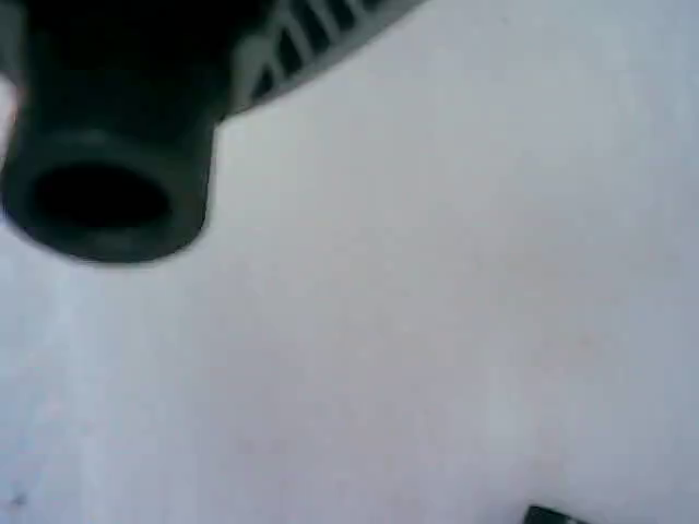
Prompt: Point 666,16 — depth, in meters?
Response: about 0.189 m

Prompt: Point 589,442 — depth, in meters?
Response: about 0.210 m

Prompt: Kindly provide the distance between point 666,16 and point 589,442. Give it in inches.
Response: about 6.8 in

